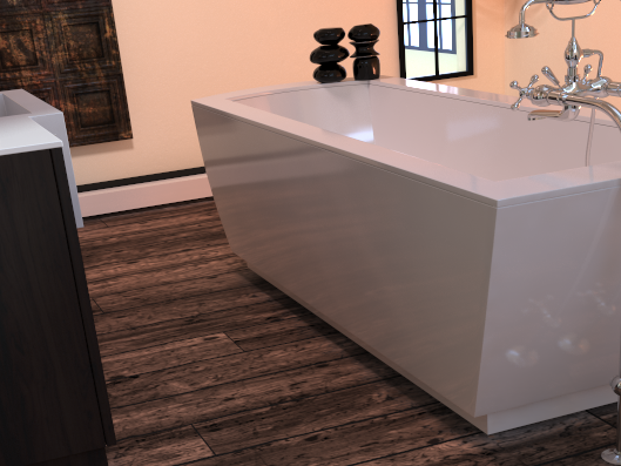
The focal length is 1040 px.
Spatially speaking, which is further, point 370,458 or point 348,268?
point 348,268

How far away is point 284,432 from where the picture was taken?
2620 millimetres

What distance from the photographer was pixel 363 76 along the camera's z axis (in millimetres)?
4093

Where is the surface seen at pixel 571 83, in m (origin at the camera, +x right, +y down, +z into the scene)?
(0.59, -0.33, 2.41)

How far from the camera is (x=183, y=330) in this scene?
11.2ft

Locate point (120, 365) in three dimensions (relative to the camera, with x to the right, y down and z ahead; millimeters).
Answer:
(-583, 406, 3150)

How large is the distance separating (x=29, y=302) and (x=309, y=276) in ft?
4.34

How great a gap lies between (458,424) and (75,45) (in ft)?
10.3

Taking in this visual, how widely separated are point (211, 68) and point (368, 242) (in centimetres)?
287

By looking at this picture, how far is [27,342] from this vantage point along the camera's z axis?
2.02 meters

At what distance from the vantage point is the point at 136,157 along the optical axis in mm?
5316

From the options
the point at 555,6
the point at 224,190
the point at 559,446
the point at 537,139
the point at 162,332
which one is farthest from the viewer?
the point at 555,6

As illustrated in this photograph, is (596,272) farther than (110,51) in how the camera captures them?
No

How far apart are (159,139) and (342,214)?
270 cm

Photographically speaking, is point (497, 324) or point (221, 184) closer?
point (497, 324)

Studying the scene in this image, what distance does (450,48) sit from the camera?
5870 mm

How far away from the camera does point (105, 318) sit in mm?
3593

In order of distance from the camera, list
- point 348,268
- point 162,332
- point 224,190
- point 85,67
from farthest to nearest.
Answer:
point 85,67 → point 224,190 → point 162,332 → point 348,268

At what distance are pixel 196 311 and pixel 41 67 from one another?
1.95m

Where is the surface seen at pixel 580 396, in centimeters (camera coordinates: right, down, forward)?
(66, 40, 255)

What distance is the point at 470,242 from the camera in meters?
2.21

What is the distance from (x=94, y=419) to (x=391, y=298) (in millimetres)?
874

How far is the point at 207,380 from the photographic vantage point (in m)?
2.98
